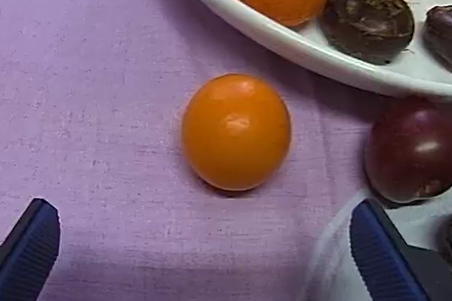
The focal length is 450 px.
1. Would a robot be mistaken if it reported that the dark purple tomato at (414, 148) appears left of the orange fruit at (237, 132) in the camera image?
yes
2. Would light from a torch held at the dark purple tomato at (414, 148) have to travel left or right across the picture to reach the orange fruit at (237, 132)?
left
